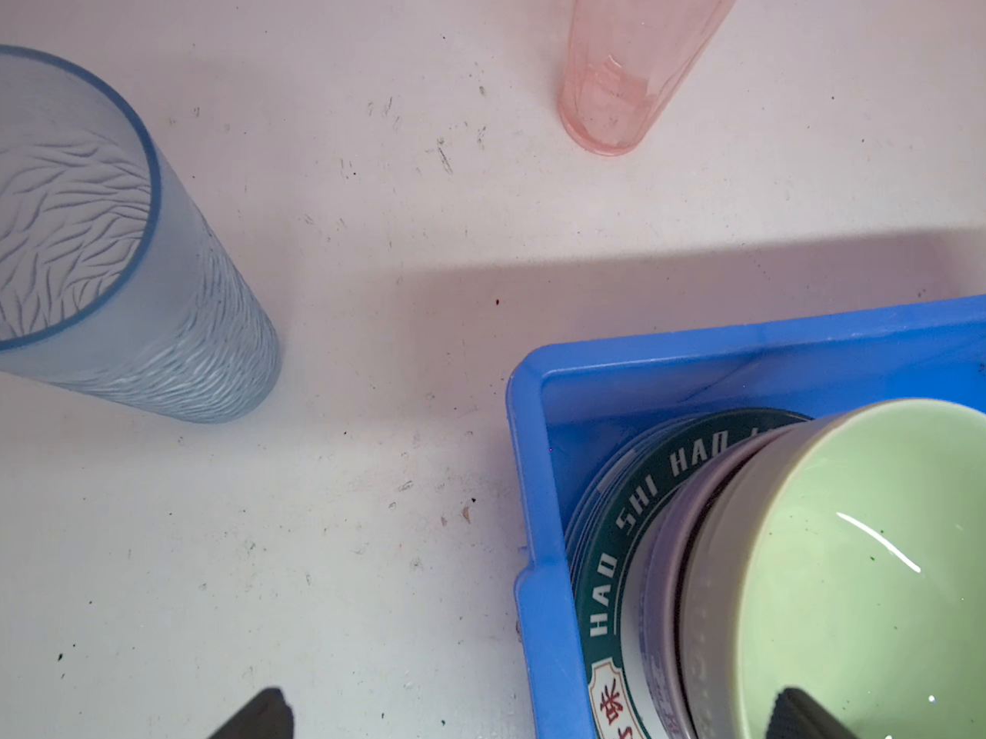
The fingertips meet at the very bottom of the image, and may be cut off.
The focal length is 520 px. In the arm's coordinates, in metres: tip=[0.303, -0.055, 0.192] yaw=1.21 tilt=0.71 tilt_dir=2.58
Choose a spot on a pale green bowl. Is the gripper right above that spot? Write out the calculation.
Pale green bowl: at (904, 576)
Spot straight below the gripper: (469, 615)
Error right in the picture ~ 0.171 m
Error up in the picture ~ 0.019 m
Picture right, in the arm's axes = (cos(yaw), sin(yaw)) = (cos(1.21), sin(1.21)) = (0.353, 0.936)
Picture up, in the arm's axes = (-sin(yaw), cos(yaw)) = (-0.936, 0.353)
Move = error right * picture right + error up * picture up = 0.171 * (0.353, 0.936) + 0.019 * (-0.936, 0.353) = (0.043, 0.167) m
Goal = tip + move = (0.303, -0.055) + (0.043, 0.167) = (0.346, 0.112) m
Distance to move = sqrt(0.043**2 + 0.167**2) = 0.172 m
Lined up (within 0.02 m)? 0.172 >= 0.02, so no
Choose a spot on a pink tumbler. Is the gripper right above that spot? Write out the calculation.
Pink tumbler: at (647, 21)
Spot straight below the gripper: (469, 615)
Error right in the picture ~ 0.072 m
Error up in the picture ~ 0.251 m
Picture right, in the arm's axes = (cos(yaw), sin(yaw)) = (cos(1.21), sin(1.21)) = (0.353, 0.936)
Picture up, in the arm's axes = (-sin(yaw), cos(yaw)) = (-0.936, 0.353)
Move = error right * picture right + error up * picture up = 0.072 * (0.353, 0.936) + 0.251 * (-0.936, 0.353) = (-0.210, 0.156) m
Goal = tip + move = (0.303, -0.055) + (-0.210, 0.156) = (0.093, 0.101) m
Distance to move = sqrt((-0.210)**2 + 0.156**2) = 0.262 m
Lined up (within 0.02 m)? 0.262 >= 0.02, so no
